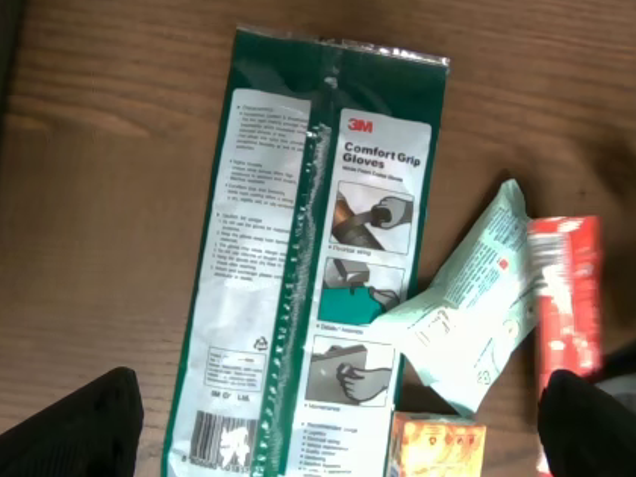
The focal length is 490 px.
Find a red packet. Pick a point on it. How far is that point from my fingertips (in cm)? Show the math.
Where the fingertips would meet: pixel (332, 397), depth ≈ 9.5 cm
Red packet: pixel (564, 236), depth ≈ 28.0 cm
Ahead = object depth - fingertip depth = 28.0 - 9.5 = 18.5 cm
Right of the fingertips ≈ 13.1 cm
Down from the fingertips ≈ -2.6 cm
Total distance = √(ahead² + right² + down²) = √(18.5² + 13.1² + (-2.6)²) = 22.8 cm
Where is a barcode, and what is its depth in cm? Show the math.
Position in the image: (220, 450)
Opposite edges: (193, 437), (249, 447)
Size in pixels = √((249 - 193)² + (447 - 437)²) = 57 px
Actual size ≈ 3.3 cm
Depth = focal length · actual size / size in pixels = 490 · 3.3 / 57 = 28.4 cm
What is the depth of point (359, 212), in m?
0.30
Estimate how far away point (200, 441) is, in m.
0.28
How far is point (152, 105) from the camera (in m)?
0.30
